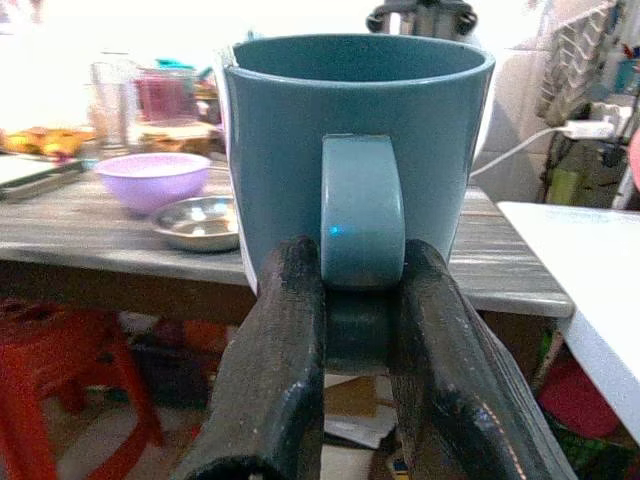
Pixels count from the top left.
1. In terms of depth, which comes first from the camera: the spot at (587, 317) or the spot at (303, 172)? Answer in JSON.
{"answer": "spot at (303, 172)"}
2. So is the teal mug seen at (355, 150) further from the camera than 0.065 m, would you say? Answer in JSON.
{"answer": true}
3. Kindly provide the distance between the teal mug seen at (355, 150) and the spot at (328, 323). Measure in metres. Answer in JSON.
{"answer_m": 0.035}
4. the spot at (626, 282) further from lens than the spot at (297, 268)
Answer in JSON.
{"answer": true}
5. Between the spot at (328, 323) and the spot at (177, 112), what's closest to the camera? Answer in JSON.
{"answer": "spot at (328, 323)"}
